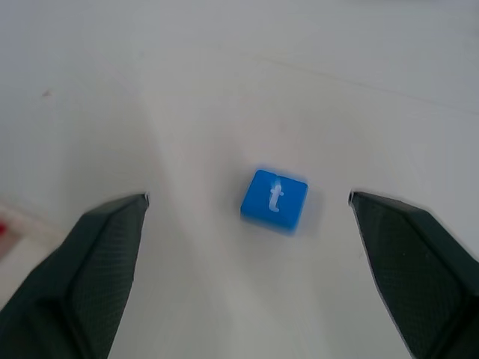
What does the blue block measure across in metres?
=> 0.032 meters
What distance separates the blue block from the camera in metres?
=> 0.171 meters
